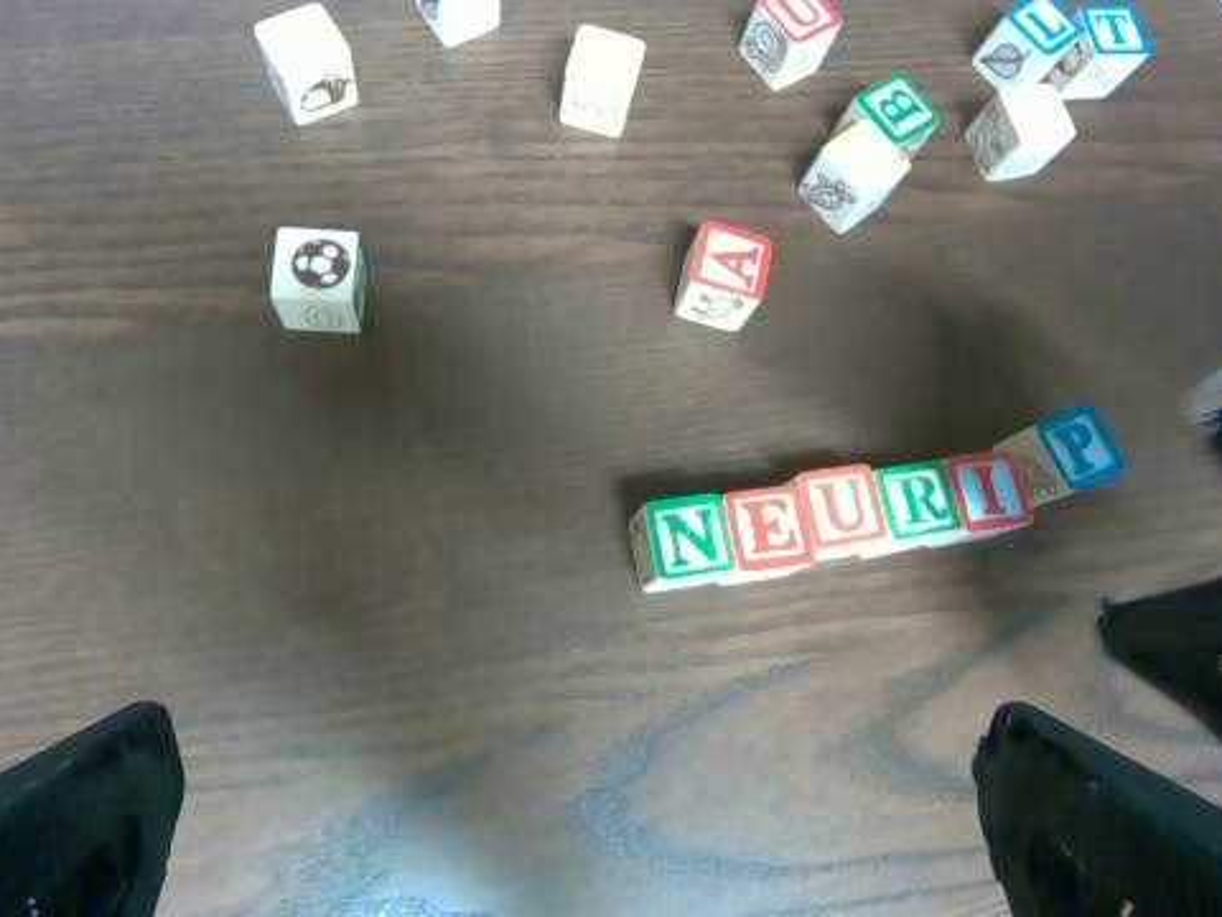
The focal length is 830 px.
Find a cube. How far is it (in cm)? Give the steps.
Location: (319, 268)
Edges: (316, 329), (322, 229)
Size in the image = √((322 − 316)² + (329 − 229)²) = 100 px
Physical size ≈ 3.7 cm
Distance from the camera = focal length × physical size / size in the image = 830 × 3.7 / 100 = 30.7 cm
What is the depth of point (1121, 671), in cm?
33.3
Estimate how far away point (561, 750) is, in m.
0.298
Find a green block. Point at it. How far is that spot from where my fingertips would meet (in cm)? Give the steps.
Where the fingertips would meet: pixel (563, 753), depth ≈ 9.5 cm
Green block: pixel (917, 505), depth ≈ 31.0 cm
Forward = object depth − fingertip depth = 31.0 − 9.5 = 21.5 cm
Right of the fingertips ≈ 13.1 cm
Down from the fingertips ≈ -1.7 cm
Distance = √(forward² + right² + down²) = √(21.5² + 13.1² + (-1.7)²) = 25.2 cm
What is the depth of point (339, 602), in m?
0.304
